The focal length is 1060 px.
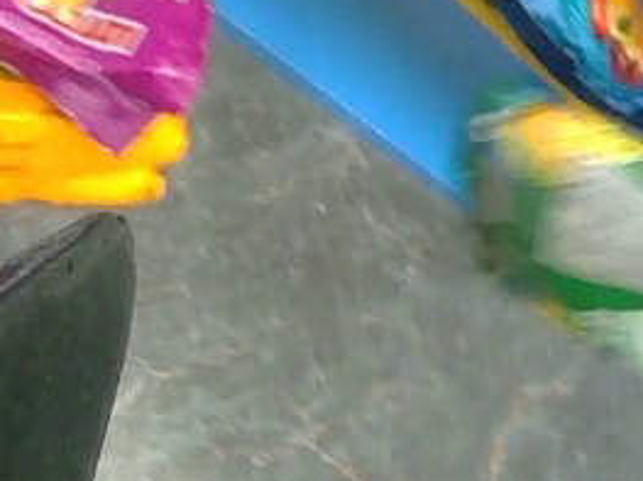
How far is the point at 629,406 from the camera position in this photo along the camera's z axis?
80.4 centimetres

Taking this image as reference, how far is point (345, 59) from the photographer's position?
25.35 inches

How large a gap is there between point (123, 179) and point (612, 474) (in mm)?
455

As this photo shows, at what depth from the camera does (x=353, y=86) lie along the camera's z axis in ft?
2.112

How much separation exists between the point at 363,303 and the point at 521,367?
0.504 ft

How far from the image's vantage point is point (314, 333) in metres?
0.591

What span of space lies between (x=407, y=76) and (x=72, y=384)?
0.571 metres

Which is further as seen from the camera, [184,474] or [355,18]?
[355,18]

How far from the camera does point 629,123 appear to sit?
0.559m

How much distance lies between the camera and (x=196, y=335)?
0.535m

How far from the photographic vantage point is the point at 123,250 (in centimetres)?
15.2

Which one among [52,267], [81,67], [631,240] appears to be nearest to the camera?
[52,267]

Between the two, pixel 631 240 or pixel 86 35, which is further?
pixel 86 35

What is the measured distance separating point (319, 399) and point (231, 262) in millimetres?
89

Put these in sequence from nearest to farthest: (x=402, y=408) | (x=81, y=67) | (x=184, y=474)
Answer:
(x=81, y=67)
(x=184, y=474)
(x=402, y=408)

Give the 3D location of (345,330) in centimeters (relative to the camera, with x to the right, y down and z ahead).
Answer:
(1.6, 4.9, 60.8)

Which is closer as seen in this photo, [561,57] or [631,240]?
[631,240]

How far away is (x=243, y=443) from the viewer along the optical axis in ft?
1.777

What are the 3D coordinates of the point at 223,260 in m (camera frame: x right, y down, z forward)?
(-0.048, 0.009, 0.558)

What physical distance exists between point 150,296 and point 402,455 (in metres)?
0.186

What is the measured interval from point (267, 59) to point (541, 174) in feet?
0.946

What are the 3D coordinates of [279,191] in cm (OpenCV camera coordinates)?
(-2.1, -2.8, 59.6)

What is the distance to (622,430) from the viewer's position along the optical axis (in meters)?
0.787
